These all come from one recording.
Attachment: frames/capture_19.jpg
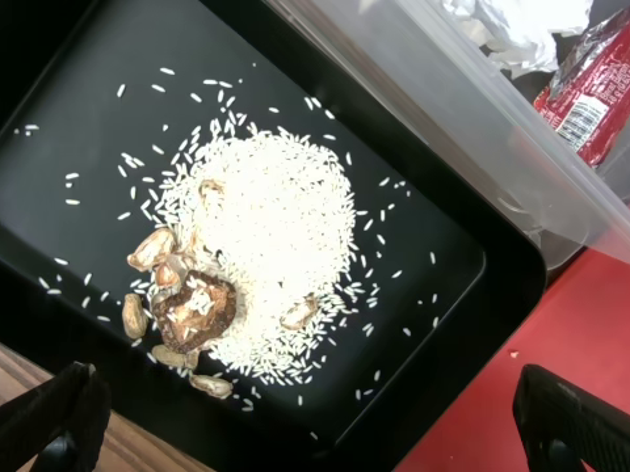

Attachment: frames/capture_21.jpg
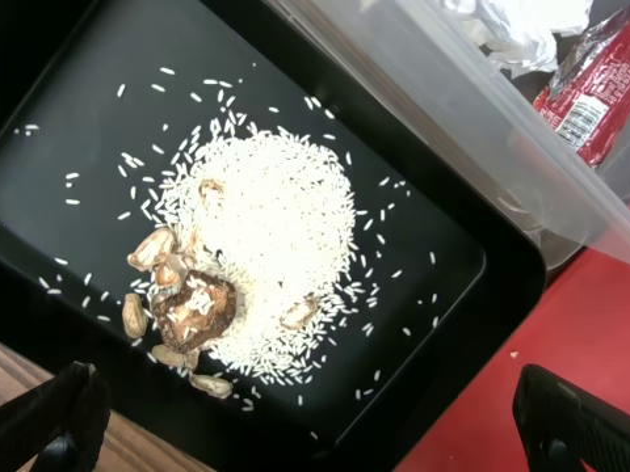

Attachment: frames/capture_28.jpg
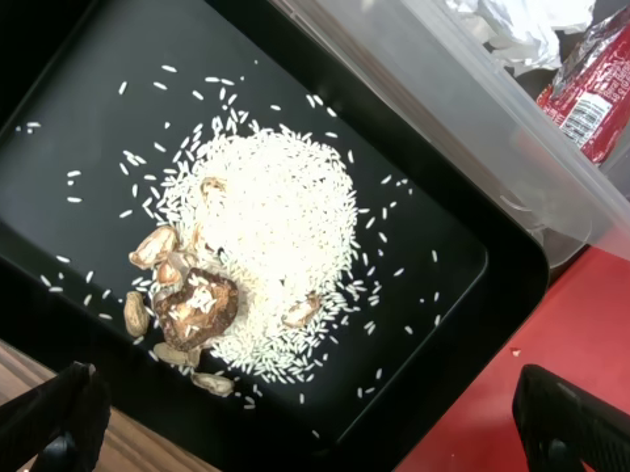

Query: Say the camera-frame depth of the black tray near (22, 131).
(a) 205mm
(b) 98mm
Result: a
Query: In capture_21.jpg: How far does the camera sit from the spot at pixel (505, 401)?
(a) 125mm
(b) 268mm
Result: b
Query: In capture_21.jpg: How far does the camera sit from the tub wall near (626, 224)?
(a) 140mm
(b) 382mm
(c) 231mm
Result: a
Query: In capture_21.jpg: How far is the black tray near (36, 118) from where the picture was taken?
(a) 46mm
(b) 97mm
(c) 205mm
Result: c
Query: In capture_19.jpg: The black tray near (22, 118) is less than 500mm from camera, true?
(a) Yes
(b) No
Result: a
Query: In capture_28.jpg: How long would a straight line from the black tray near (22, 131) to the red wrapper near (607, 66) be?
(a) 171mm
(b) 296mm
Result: b
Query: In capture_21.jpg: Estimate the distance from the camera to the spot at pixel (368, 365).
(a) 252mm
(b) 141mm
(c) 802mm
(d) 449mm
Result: a
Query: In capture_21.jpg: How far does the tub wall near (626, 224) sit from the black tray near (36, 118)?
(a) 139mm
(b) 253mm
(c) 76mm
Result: b
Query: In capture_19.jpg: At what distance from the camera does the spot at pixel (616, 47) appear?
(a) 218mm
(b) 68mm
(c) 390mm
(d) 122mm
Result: a
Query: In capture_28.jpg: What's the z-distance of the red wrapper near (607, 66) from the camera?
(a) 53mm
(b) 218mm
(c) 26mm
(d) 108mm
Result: b
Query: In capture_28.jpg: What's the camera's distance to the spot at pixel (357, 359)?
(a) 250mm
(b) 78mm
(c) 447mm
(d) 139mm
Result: a
